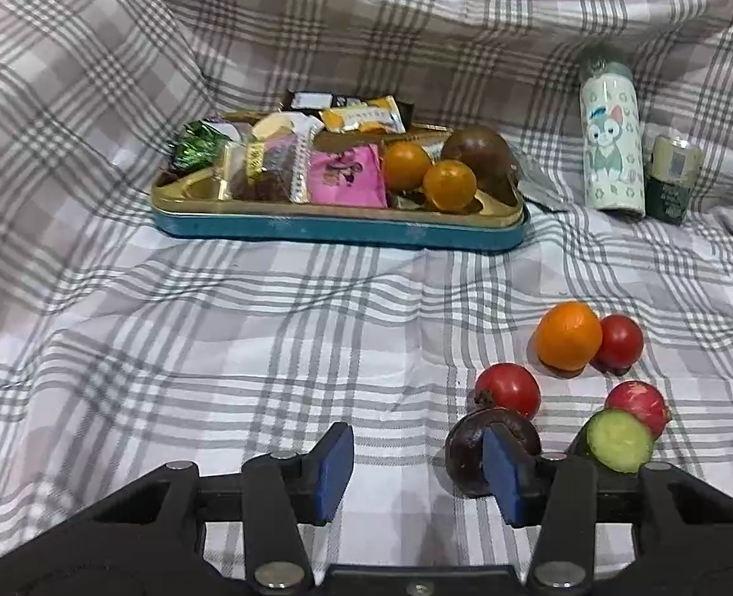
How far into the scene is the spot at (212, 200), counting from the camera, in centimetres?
34.5 cm
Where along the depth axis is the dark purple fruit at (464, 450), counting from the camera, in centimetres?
19.0 cm
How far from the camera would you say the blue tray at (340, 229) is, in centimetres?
34.6 cm
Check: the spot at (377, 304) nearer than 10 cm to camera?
No
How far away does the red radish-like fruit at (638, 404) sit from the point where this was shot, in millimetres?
206 mm
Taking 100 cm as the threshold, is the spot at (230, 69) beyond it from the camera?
No
